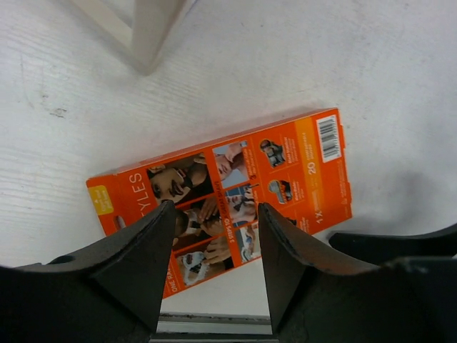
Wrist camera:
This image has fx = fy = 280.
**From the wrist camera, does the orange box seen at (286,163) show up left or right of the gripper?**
right

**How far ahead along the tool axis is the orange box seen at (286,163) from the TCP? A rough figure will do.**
Approx. 6 cm.

